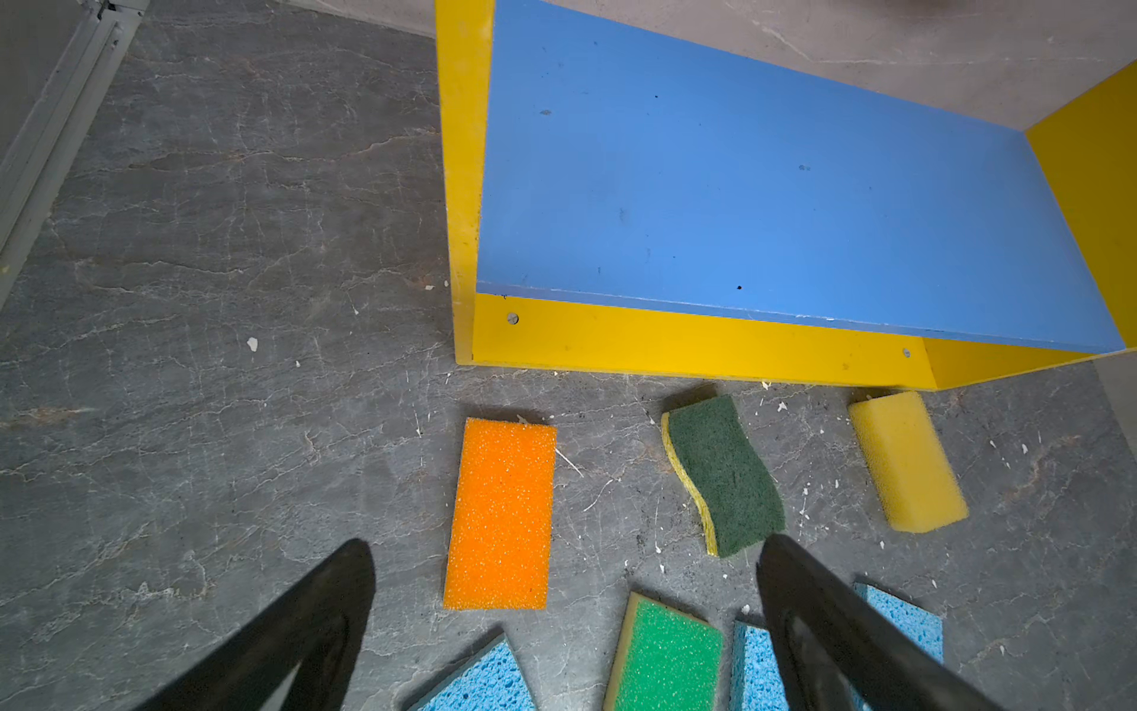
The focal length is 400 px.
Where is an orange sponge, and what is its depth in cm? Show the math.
Location: (503, 507)
Edge pixels: (454, 512), (550, 522)
Size in the image = √((550 − 454)² + (522 − 512)²) = 97 px
Physical size ≈ 6.8 cm
Depth = focal length × physical size ÷ size in the image = 400 × 6.8 ÷ 97 = 28.0 cm
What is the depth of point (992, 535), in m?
0.40
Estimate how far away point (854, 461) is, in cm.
38.4
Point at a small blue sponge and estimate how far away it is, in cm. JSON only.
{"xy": [755, 679], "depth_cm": 28.8}
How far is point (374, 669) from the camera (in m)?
0.25
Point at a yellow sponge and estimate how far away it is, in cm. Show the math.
Location: (921, 499)
Edge pixels: (872, 474), (942, 448)
Size in the image = √((942 − 872)² + (474 − 448)²) = 75 px
Physical size ≈ 6.9 cm
Depth = focal length × physical size ÷ size in the image = 400 × 6.9 ÷ 75 = 36.8 cm
